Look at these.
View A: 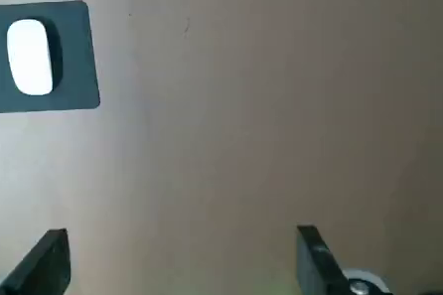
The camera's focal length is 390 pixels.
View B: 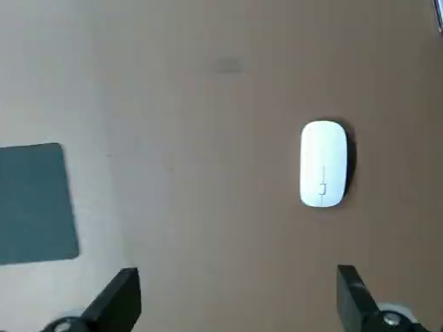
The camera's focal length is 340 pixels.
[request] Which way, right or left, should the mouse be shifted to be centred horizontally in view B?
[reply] left
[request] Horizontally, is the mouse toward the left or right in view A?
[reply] left
